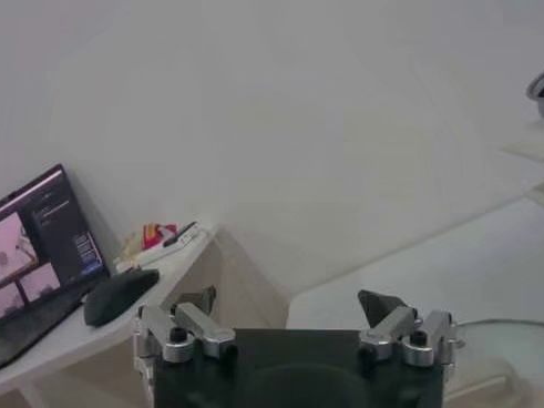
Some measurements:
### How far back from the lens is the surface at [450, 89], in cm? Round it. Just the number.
58

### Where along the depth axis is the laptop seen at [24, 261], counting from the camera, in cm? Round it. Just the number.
77

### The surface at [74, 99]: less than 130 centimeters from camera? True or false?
True

